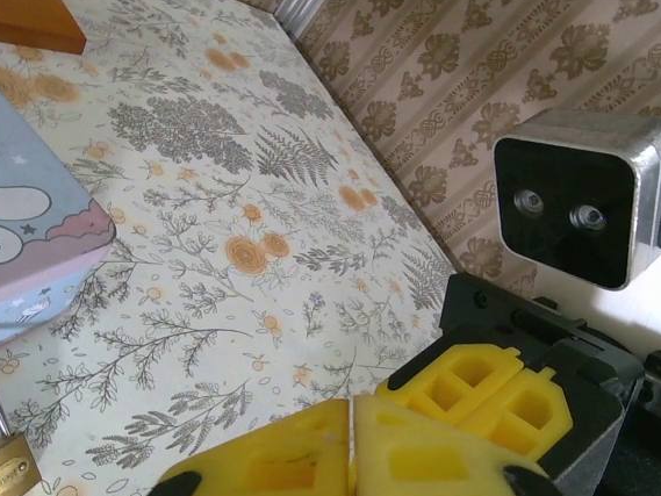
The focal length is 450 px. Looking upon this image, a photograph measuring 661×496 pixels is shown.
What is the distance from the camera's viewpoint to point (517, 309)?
0.150 meters

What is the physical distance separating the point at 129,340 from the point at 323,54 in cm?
66.6

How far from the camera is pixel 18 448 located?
20.2 centimetres

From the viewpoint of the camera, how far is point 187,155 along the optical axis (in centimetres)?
42.5

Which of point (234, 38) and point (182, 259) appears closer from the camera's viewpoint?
point (182, 259)

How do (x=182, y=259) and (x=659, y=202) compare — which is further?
(x=182, y=259)

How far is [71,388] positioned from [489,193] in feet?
1.902

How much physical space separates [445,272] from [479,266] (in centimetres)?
9.2

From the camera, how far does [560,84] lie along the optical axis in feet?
1.926

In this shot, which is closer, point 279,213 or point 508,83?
point 279,213

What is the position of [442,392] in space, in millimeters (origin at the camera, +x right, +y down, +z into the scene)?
(31, 40, 125)

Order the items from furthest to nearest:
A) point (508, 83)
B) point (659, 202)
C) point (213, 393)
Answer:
point (508, 83), point (213, 393), point (659, 202)

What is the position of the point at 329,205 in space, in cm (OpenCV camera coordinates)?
(-0.1, -5.0, 53.3)

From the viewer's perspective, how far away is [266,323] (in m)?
0.364

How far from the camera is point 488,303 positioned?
158 mm

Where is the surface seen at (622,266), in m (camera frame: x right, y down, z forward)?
(0.076, 0.005, 0.114)

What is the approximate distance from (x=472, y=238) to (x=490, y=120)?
175 millimetres

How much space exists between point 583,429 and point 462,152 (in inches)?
24.35

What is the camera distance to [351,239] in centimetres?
51.7

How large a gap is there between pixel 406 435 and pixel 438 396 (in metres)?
0.058

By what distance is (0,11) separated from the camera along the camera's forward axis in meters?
0.359

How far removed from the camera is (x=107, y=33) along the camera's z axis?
1.504 ft

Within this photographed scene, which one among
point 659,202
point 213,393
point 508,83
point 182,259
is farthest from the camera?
point 508,83
